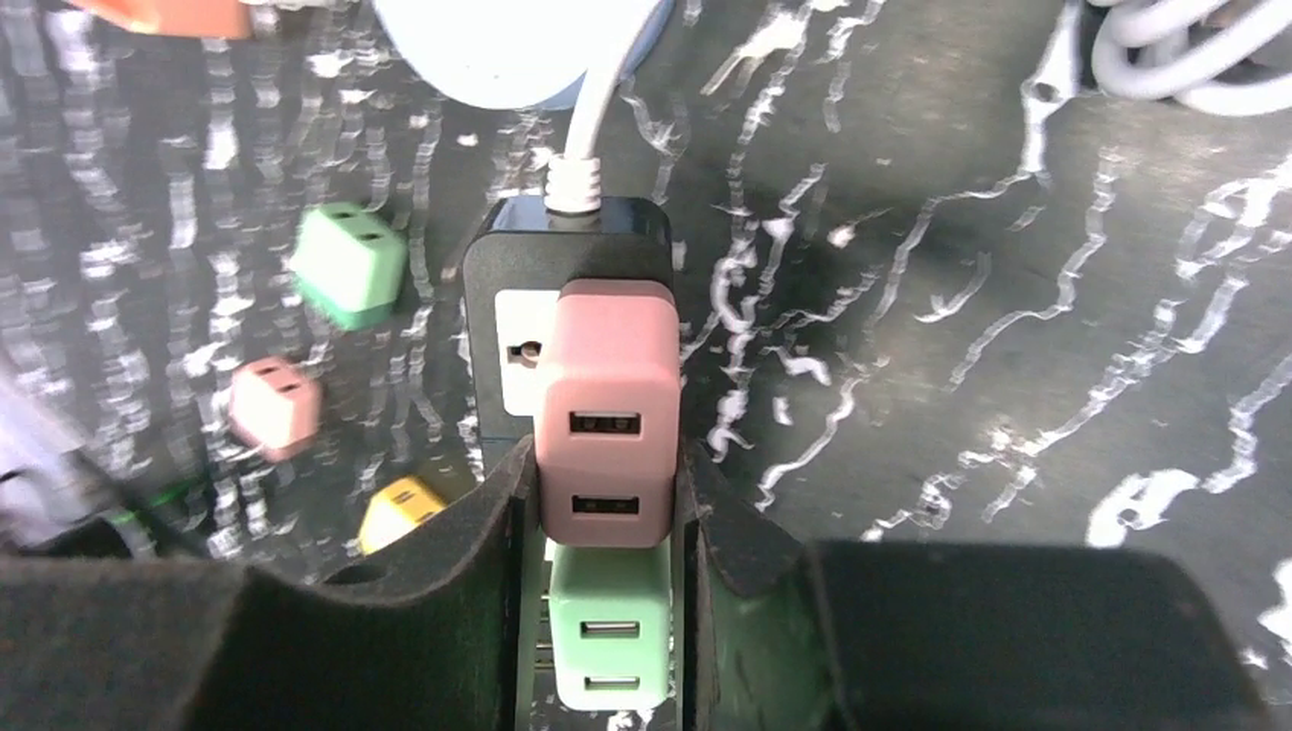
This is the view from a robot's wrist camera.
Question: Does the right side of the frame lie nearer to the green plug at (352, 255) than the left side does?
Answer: No

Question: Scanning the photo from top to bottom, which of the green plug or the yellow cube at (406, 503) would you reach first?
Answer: The green plug

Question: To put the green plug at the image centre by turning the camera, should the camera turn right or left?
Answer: Left

